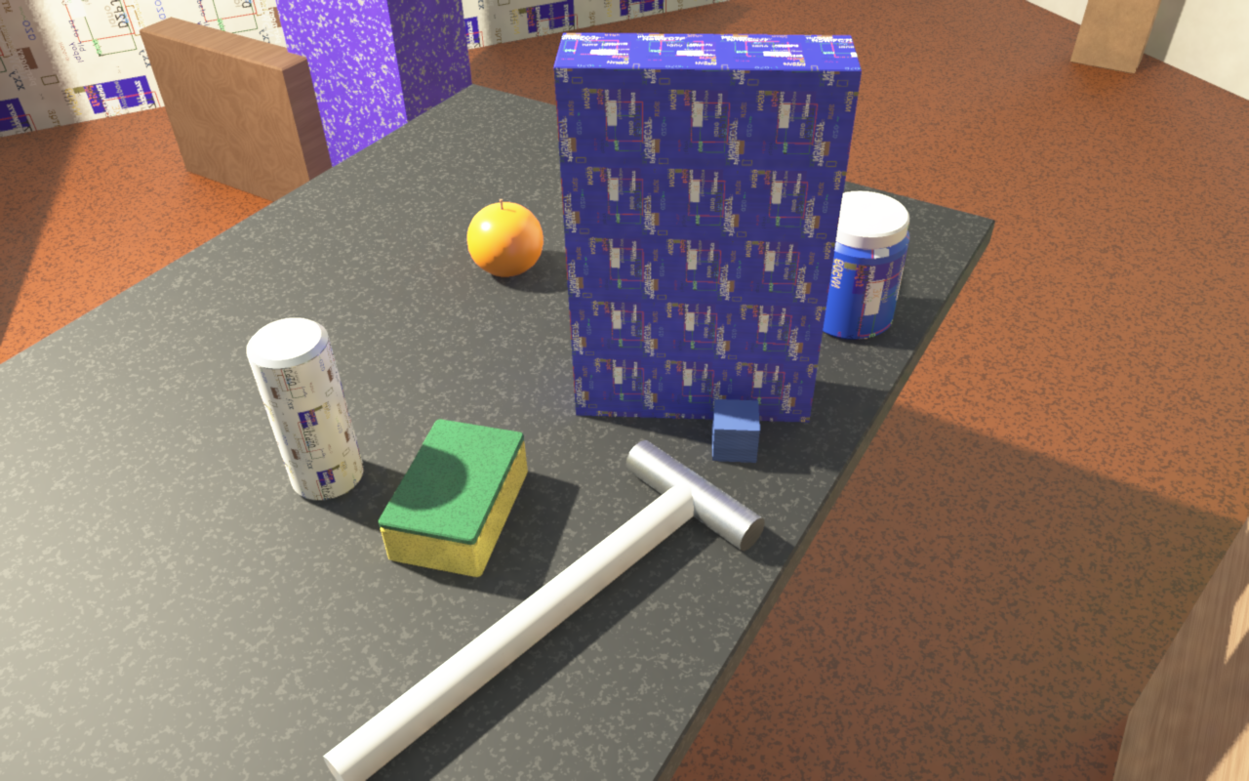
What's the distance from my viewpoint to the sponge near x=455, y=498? About 66.8 centimetres.
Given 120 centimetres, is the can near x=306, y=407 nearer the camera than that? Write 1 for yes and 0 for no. 1
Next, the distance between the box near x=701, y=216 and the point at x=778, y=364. About 14.2 centimetres.
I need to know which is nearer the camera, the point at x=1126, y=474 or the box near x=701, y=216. The box near x=701, y=216.
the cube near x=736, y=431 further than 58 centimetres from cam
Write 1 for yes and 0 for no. 1
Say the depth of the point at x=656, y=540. About 67.0 centimetres.
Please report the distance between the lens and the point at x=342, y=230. About 100.6 centimetres.
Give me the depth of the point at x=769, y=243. About 67.1 centimetres.
